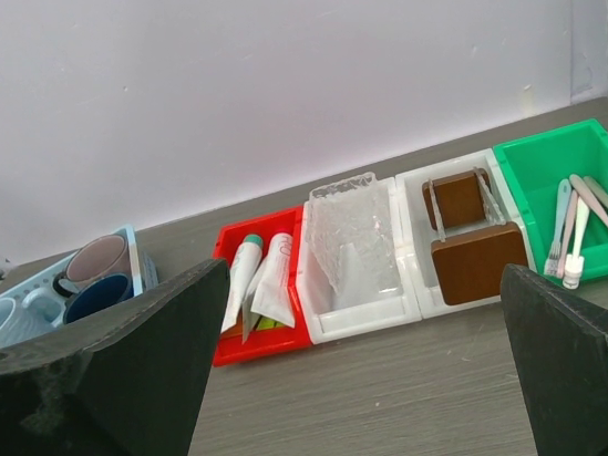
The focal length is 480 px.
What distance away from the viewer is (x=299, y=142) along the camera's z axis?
783 mm

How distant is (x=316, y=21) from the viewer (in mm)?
657

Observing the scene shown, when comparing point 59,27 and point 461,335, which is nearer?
point 461,335

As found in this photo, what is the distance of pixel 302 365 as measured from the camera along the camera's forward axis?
53.3 cm

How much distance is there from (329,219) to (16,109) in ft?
1.79

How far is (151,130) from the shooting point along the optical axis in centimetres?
79.8

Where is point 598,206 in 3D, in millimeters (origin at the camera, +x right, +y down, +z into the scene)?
(312, -23, 469)

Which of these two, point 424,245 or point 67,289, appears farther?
point 67,289

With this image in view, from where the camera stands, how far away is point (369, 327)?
0.49 m

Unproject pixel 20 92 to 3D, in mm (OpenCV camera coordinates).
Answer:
(-424, -206, 781)

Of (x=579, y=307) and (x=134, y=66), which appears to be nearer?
(x=579, y=307)

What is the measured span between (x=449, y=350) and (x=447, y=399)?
0.05 metres

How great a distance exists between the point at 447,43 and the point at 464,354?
17.17 inches

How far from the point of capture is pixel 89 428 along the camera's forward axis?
84 millimetres

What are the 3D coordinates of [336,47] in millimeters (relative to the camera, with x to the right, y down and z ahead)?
(47, -258, 676)

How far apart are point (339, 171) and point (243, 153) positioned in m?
0.16

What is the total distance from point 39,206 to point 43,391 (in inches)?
37.79

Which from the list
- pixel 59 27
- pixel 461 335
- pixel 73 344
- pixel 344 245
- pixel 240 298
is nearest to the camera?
pixel 73 344

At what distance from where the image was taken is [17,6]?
2.288ft

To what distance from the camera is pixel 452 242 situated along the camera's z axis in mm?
397

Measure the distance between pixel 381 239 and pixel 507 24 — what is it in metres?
0.35

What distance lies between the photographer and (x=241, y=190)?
33.71 inches

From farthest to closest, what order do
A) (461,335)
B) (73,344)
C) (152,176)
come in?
(152,176) > (461,335) > (73,344)
